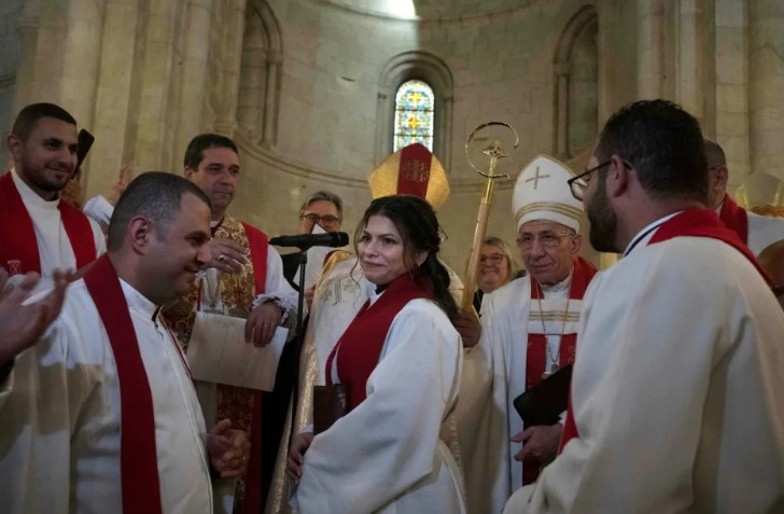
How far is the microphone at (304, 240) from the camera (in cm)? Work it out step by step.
Edges: (269, 244), (349, 238)
True size across the view ≈ 34.9 cm
Apparent size = √((349 − 269)² + (244 − 238)²) = 80 px
Focal length ≈ 780 px
Depth = focal length × true size / apparent size = 780 × 34.9 / 80 = 340.3 cm
